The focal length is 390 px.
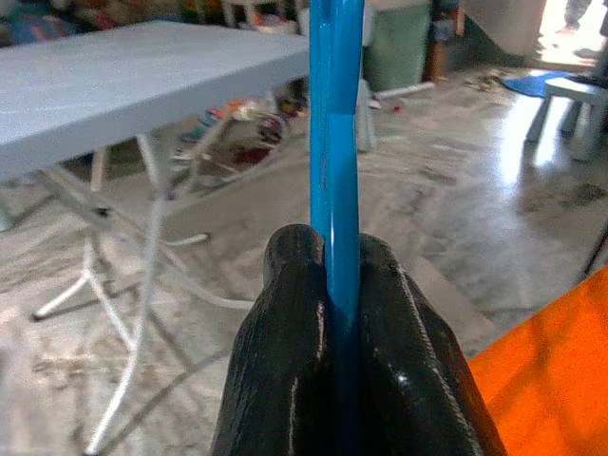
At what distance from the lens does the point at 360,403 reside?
6.5 cm

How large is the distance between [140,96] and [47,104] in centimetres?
12.2

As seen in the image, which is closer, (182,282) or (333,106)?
(333,106)

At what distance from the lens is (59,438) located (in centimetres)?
86.9

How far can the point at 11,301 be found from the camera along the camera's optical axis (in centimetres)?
121.9

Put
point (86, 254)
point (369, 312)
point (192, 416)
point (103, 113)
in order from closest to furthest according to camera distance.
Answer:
point (369, 312) < point (103, 113) < point (192, 416) < point (86, 254)

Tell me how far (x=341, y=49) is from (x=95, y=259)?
121.5 centimetres

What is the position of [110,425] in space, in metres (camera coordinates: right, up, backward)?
(-0.431, -0.431, -0.842)

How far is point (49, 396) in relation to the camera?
950 millimetres

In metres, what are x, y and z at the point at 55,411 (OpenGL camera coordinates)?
(-0.601, -0.437, -0.918)

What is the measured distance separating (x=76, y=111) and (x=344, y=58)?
0.508 m

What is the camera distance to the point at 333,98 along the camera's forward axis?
0.075 metres

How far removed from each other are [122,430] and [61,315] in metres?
0.473

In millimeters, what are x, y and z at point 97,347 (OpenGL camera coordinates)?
(-576, -325, -1052)

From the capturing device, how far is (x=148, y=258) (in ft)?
2.589

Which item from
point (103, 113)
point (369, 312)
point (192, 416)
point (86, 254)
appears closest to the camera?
point (369, 312)

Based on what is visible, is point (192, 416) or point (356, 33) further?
point (192, 416)

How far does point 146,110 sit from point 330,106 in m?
0.492

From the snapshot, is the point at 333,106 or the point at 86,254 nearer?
the point at 333,106

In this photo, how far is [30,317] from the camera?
115.7 cm

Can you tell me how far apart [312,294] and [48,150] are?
0.482 metres

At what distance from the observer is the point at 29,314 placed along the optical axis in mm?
1168

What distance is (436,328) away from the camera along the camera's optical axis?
0.063 m
